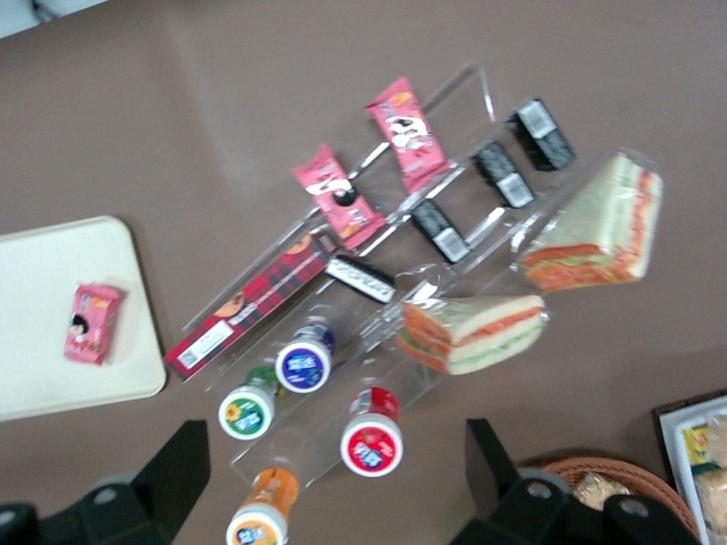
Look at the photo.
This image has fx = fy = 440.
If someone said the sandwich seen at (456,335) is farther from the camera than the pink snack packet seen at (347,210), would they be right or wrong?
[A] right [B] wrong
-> B
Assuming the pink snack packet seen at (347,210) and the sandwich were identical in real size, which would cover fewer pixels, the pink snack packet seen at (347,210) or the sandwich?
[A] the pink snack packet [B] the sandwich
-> A
